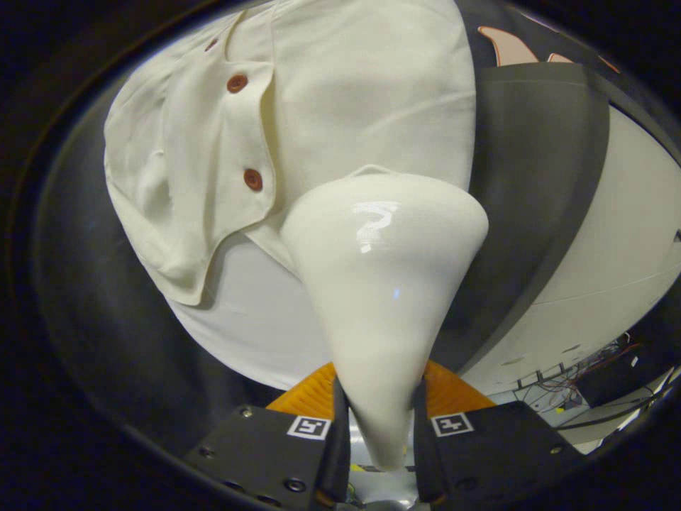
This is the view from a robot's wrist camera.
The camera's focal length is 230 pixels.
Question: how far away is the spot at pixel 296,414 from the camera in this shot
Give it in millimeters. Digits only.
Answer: 73

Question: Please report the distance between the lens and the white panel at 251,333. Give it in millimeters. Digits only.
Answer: 204

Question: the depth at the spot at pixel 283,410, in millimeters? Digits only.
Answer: 75

